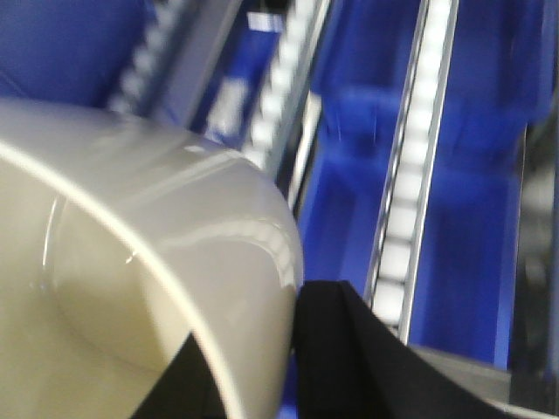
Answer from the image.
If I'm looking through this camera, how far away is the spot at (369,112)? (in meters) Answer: 0.729 meters
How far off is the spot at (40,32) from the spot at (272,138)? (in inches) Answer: 9.0 inches
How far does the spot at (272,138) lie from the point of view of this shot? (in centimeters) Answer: 43.5 centimeters
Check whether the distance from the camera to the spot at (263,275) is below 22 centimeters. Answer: yes
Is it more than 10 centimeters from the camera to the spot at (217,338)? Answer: no
